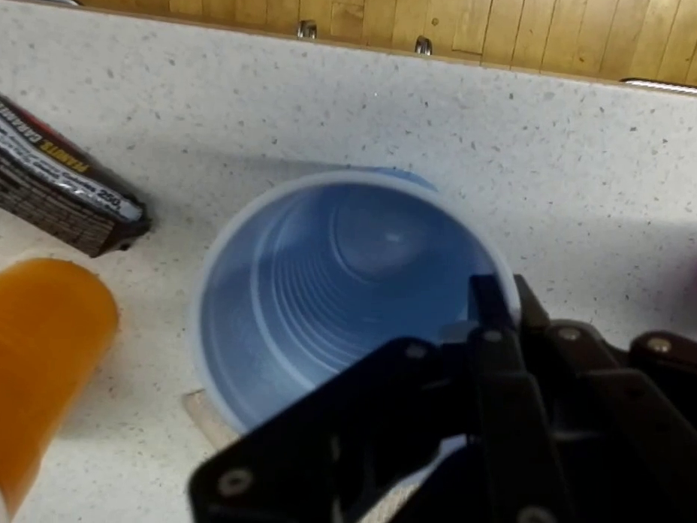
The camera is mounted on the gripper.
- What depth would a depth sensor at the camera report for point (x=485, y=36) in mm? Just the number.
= 969
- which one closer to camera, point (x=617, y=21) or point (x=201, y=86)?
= point (x=201, y=86)
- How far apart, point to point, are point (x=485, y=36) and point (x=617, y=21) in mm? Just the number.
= 234
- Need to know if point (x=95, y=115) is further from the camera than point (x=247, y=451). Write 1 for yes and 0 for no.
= 1
